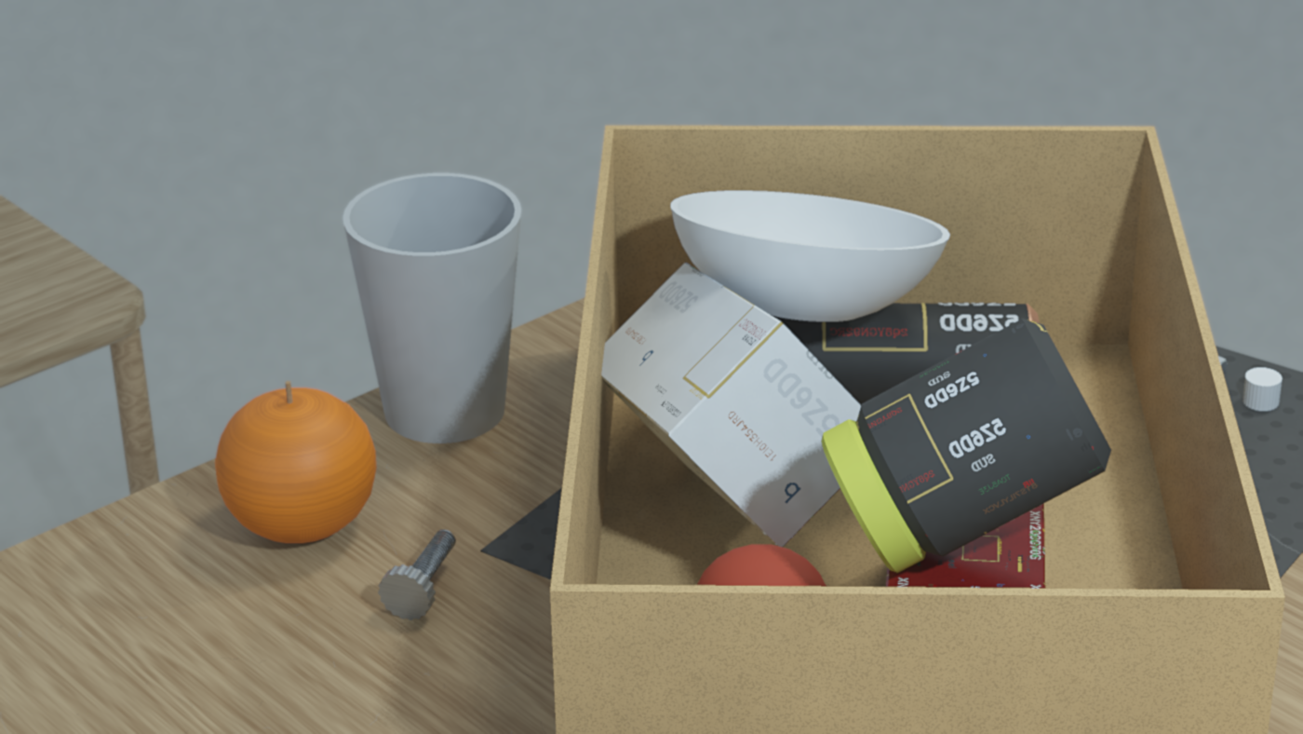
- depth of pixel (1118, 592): 0.96 metres
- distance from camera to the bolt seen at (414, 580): 1.15 metres
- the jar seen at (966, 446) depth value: 1.01 metres
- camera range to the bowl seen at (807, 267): 1.17 metres
